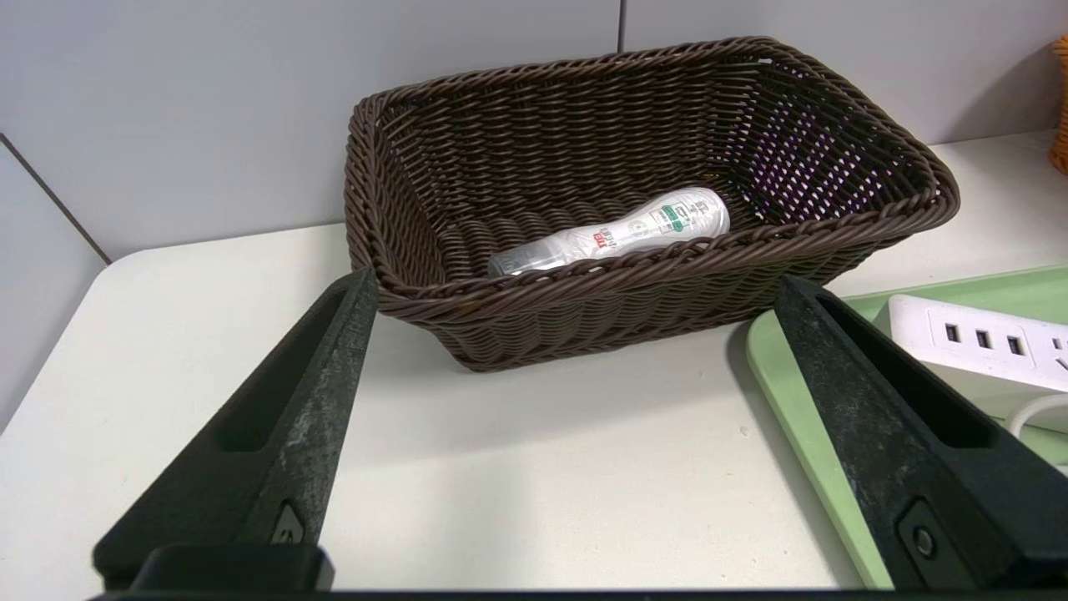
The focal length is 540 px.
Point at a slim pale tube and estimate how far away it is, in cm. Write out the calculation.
Location: (613, 238)
Edge pixels: (508, 249), (727, 207)
Span in the image = √((727 - 508)² + (249 - 207)²) = 223 px
Physical span ≈ 13.9 cm
Depth = focal length · physical span / span in the image = 540 · 13.9 / 223 = 33.7 cm
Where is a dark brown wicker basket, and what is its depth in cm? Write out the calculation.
Location: (634, 310)
Edge pixels: (348, 245), (922, 142)
Span in the image = √((922 - 348)² + (245 - 142)²) = 583 px
Physical span ≈ 29.7 cm
Depth = focal length · physical span / span in the image = 540 · 29.7 / 583 = 27.5 cm
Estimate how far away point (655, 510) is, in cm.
25.9
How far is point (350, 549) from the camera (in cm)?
25.5
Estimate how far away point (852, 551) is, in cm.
23.4
